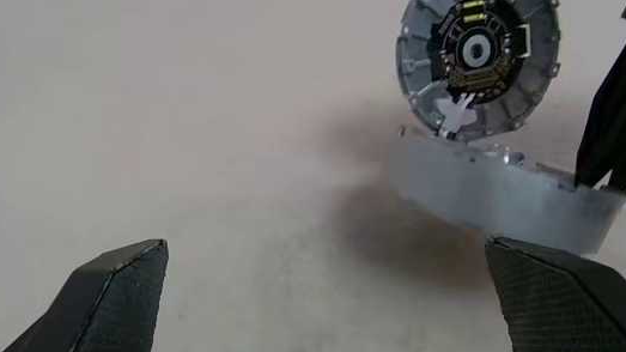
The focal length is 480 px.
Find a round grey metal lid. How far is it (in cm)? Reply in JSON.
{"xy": [478, 44], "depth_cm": 18.6}
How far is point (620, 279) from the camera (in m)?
0.07
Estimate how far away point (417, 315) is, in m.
0.19
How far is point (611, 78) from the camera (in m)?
0.16
